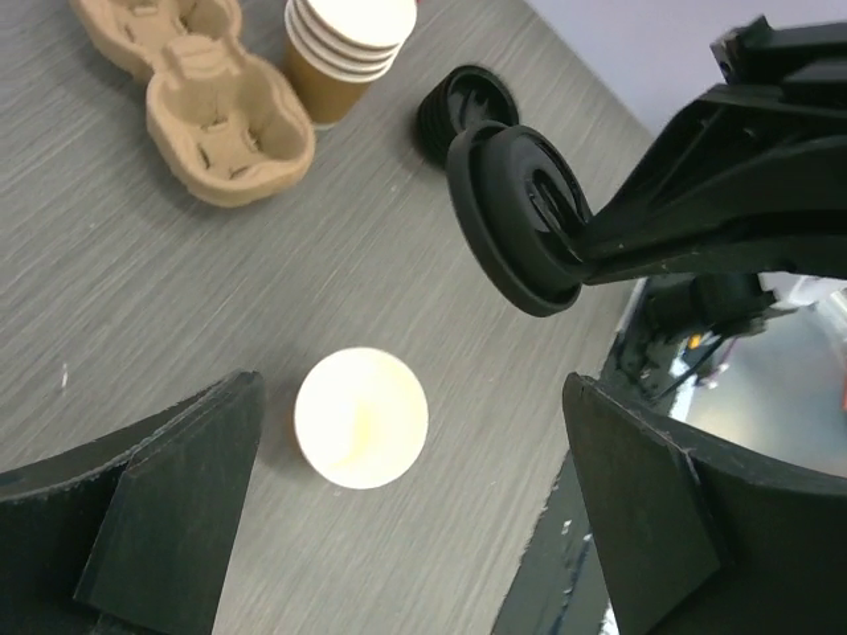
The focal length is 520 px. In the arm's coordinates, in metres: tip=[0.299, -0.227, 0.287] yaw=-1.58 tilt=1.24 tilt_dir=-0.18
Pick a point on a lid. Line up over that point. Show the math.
Lid: at (519, 199)
Where the gripper would land: (259, 451)
Offset right in the picture ≈ 0.043 m
Offset up in the picture ≈ 0.072 m
Picture right, in the arm's axes = (cos(yaw), sin(yaw)) = (cos(-1.58), sin(-1.58)) = (-0.009, -1.000)
Picture up, in the arm's axes = (-sin(yaw), cos(yaw)) = (1.000, -0.009)
Move = offset right * picture right + offset up * picture up = 0.043 * (-0.009, -1.000) + 0.072 * (1.000, -0.009) = (0.072, -0.044) m
New position = tip + move = (0.299, -0.227) + (0.072, -0.044) = (0.371, -0.271) m
Length of the move = sqrt(0.072^2 + (-0.044)^2) = 0.084 m
Already lined up (within 0.02 m)? 0.084 >= 0.02, so no
